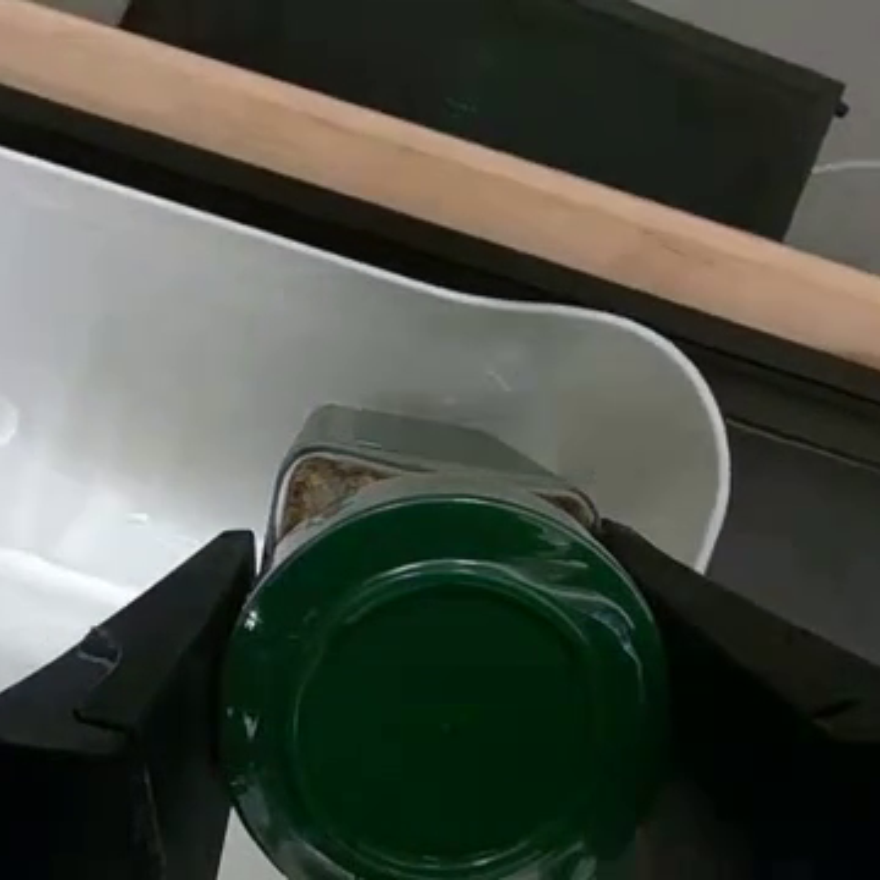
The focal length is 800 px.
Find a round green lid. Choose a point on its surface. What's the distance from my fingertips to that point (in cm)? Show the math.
Where the fingertips would meet: at (434, 570), depth: about 10.9 cm
Round green lid: at (446, 683), depth: about 7.6 cm
Forward = object depth - fingertip depth = 7.6 - 10.9 = -3.3 cm
Right of the fingertips: about -0.2 cm
Down from the fingertips: about 0.5 cm
Straight-line distance = sqrt(forward^2 + right^2 + down^2) = sqrt((-3.3)^2 + (-0.2)^2 + 0.5^2) = 3.3 cm
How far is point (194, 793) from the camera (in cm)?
7.4
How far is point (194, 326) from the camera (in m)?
0.181
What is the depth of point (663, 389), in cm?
11.7
